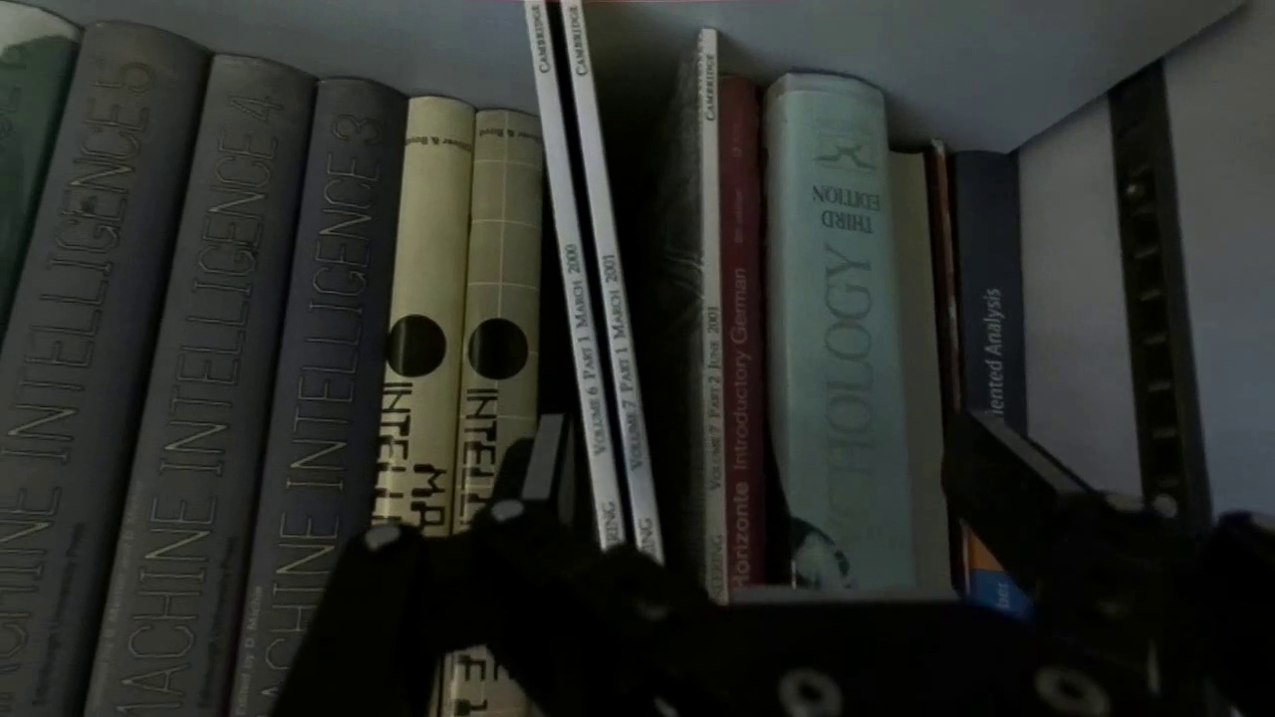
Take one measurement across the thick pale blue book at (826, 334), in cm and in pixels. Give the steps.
Physical size ≈ 4.3 cm
Opposite edges: (768, 339), (900, 329)
Size in the image = √((900 - 768)² + (339 - 329)²) = 132 px
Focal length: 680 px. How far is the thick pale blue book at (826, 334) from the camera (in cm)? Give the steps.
Distance from the camera = focal length × physical size / size in the image = 680 × 4.3 / 132 = 22.2 cm
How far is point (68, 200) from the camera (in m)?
0.231
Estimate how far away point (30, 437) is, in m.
0.217
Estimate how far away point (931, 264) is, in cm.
26.1
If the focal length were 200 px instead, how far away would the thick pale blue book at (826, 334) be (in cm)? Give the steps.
Distance from the camera = focal length × physical size / size in the image = 200 × 4.3 / 132 = 6.5 cm
